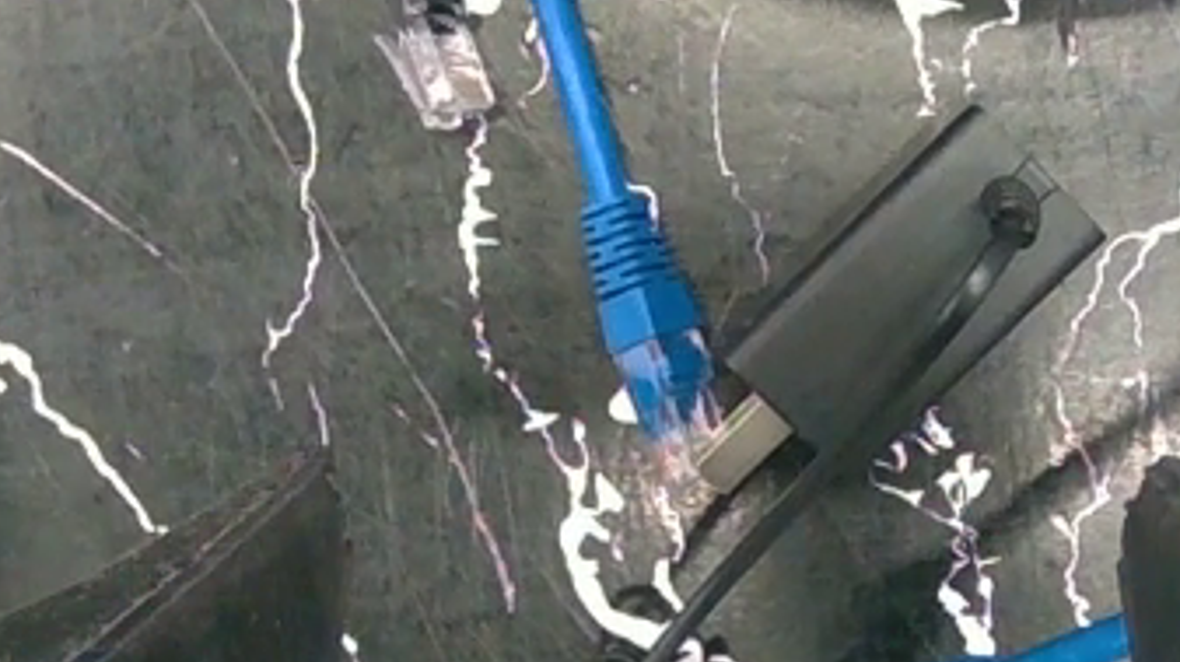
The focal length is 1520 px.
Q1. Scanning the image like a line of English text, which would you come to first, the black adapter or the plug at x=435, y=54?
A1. The plug.

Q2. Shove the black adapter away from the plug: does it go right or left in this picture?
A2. Right.

